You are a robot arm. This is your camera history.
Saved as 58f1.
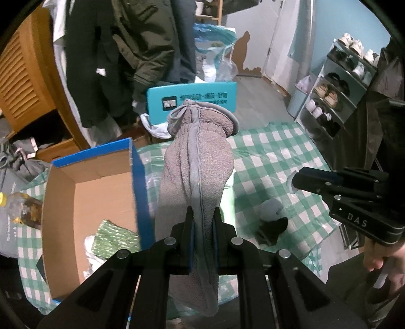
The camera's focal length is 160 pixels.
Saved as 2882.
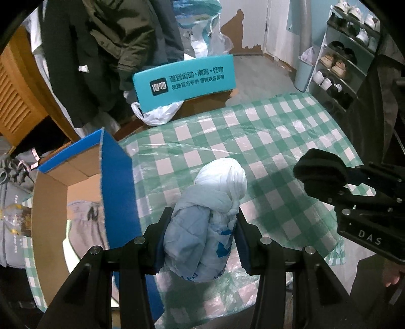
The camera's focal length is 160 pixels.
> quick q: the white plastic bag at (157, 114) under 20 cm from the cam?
no
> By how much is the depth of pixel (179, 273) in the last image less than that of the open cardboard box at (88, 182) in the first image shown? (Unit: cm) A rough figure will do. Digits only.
25
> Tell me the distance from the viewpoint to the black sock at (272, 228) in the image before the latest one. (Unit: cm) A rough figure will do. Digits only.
30
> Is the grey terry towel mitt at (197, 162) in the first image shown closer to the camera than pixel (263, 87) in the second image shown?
yes
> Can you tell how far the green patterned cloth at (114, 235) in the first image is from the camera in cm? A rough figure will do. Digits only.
26
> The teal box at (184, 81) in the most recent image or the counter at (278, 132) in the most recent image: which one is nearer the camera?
counter
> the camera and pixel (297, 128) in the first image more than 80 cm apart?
no
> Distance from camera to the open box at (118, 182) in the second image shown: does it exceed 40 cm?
no
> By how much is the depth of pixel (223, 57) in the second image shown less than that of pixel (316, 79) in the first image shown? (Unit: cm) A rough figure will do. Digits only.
35
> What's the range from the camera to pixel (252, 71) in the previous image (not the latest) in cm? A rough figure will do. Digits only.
152
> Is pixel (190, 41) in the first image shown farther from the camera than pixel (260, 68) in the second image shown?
no
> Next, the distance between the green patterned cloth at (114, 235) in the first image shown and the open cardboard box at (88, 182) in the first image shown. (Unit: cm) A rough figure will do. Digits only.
18
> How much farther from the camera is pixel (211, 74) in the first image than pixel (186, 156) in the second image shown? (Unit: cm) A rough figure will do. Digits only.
20
